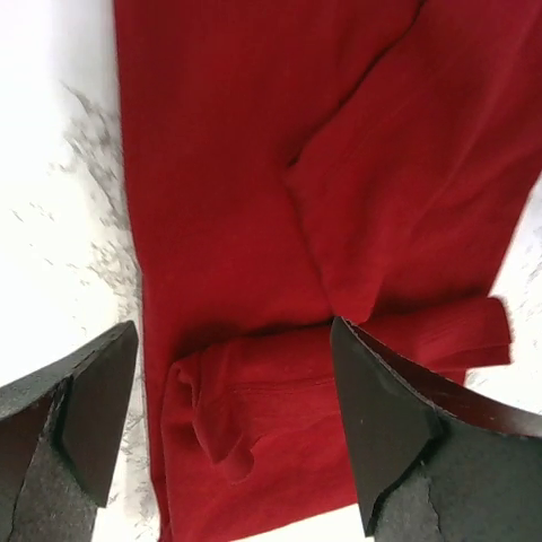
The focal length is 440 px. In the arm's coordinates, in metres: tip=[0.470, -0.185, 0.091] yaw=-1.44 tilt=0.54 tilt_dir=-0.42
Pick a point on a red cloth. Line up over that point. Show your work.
Red cloth: pixel (339, 157)
Where the gripper would land: (189, 255)
Gap right in the picture ≈ 0.066 m
Gap up in the picture ≈ 0.045 m
Picture right, in the arm's axes = (cos(yaw), sin(yaw)) = (cos(-1.44), sin(-1.44)) = (0.130, -0.991)
Picture up, in the arm's axes = (-sin(yaw), cos(yaw)) = (0.991, 0.130)
Move = gap right × picture right + gap up × picture up = 0.066 × (0.130, -0.991) + 0.045 × (0.991, 0.130) = (0.053, -0.060) m
Goal = tip + move = (0.470, -0.185) + (0.053, -0.060) = (0.523, -0.245) m
Distance to move = √(0.053² + (-0.060)²) = 0.080 m
Lined up before the move (within 0.02 m)? 0.080 ≥ 0.02, so no
